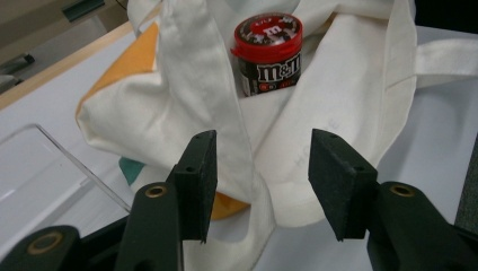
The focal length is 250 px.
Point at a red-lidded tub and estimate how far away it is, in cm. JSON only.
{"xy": [267, 34], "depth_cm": 21.7}
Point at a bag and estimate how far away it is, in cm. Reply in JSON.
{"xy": [165, 96], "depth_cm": 17.8}
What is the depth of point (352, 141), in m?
0.198
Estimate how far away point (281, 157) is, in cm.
19.1
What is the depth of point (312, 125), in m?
0.201
